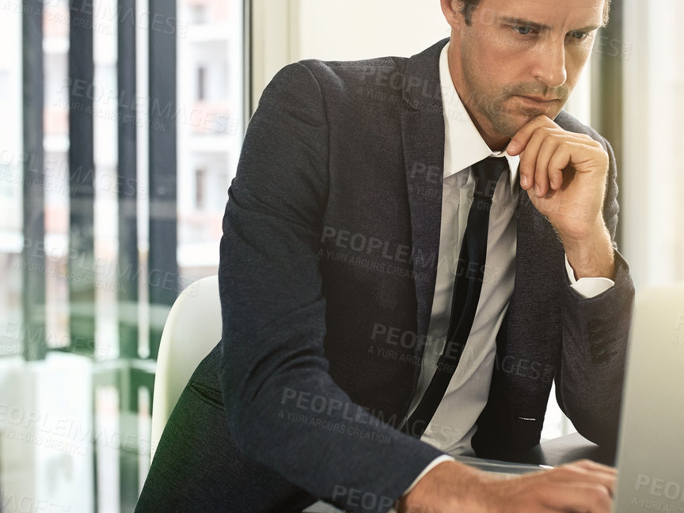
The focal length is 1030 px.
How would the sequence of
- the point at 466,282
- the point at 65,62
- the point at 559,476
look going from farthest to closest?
the point at 65,62 → the point at 466,282 → the point at 559,476

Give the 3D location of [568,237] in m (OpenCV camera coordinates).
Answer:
(0.31, -0.03, 1.39)

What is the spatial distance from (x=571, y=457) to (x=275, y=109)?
592mm

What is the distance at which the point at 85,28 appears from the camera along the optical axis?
225cm

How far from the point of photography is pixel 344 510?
103 cm

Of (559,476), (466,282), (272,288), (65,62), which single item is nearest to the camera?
(559,476)

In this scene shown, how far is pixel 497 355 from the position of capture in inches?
59.0

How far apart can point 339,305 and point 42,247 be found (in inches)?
41.2

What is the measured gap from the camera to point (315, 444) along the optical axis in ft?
3.35

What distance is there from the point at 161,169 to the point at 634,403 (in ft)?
6.09

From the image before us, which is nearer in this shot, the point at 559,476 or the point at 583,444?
the point at 559,476

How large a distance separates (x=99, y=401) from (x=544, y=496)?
165 cm

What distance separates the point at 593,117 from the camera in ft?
10.3

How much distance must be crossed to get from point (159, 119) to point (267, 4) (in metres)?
0.40

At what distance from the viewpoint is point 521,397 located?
1456 mm

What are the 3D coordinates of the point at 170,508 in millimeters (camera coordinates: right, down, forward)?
(-215, 321, 1354)

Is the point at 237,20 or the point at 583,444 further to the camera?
the point at 237,20

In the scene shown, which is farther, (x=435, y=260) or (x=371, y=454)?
(x=435, y=260)

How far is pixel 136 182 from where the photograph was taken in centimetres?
238

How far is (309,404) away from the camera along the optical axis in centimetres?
108

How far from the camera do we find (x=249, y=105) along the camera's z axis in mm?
2585

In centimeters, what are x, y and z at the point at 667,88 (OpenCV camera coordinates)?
(93, -48, 285)

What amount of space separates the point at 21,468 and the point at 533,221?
52.6 inches
